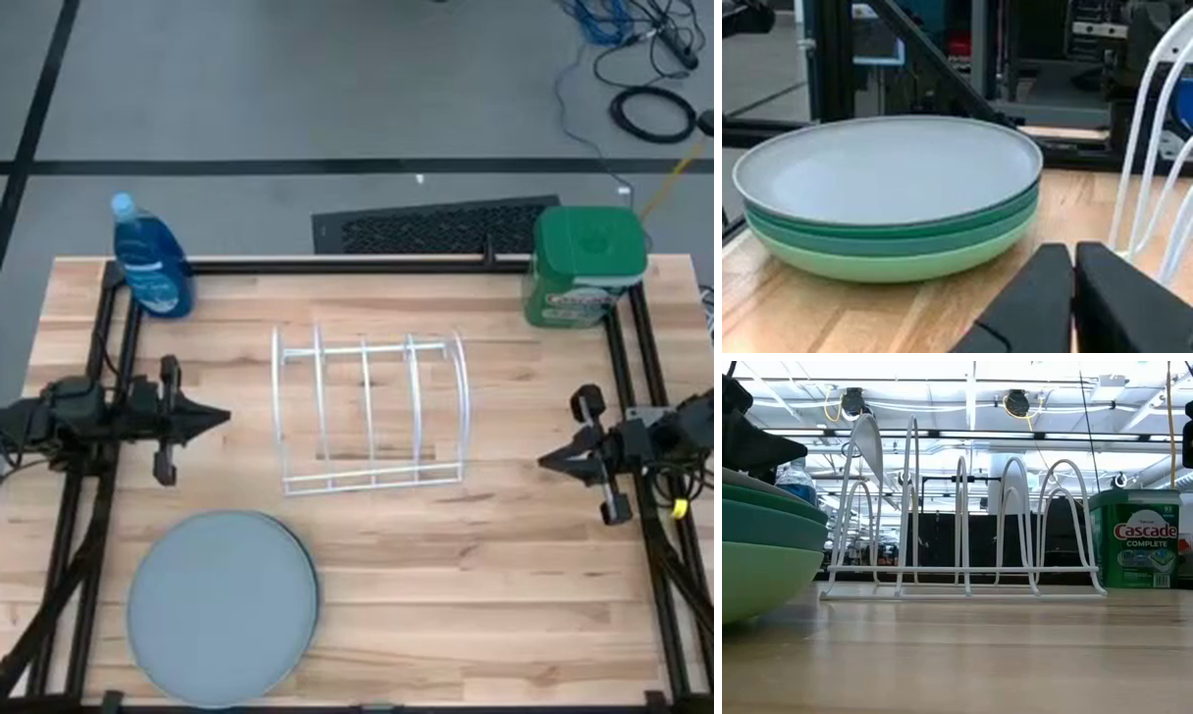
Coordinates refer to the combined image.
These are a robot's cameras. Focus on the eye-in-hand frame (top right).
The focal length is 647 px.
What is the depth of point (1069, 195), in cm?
69.8
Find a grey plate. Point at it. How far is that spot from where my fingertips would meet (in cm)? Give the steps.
Where the fingertips would meet: pixel (1069, 262), depth ≈ 10.9 cm
Grey plate: pixel (887, 167), depth ≈ 64.0 cm
Ahead = object depth − fingertip depth = 64.0 − 10.9 = 53.1 cm
Right of the fingertips ≈ -12.9 cm
Down from the fingertips ≈ -0.3 cm
Straight-line distance = √(ahead² + right² + down²) = √(53.1² + (-12.9)² + (-0.3)²) = 54.6 cm
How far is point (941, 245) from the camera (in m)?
0.482
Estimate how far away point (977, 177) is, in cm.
61.6
